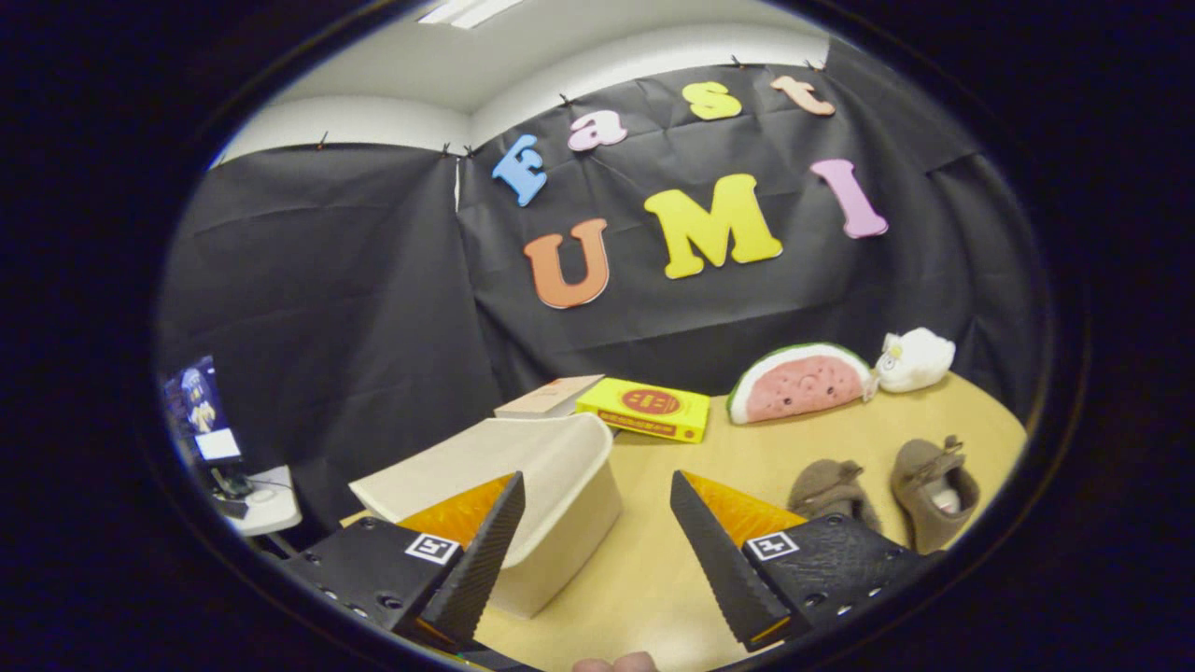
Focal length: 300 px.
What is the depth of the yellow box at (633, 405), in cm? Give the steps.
True size: about 26.3 cm
Endpoints: (581, 395), (707, 421)
Size in pixels = sqrt((707 - 581)^2 + (421 - 395)^2) = 129 px
Depth = focal length * true size / size in pixels = 300 * 26.3 / 129 = 61.2 cm
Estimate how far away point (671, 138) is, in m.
0.756
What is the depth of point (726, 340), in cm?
82.3
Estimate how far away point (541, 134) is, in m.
0.916
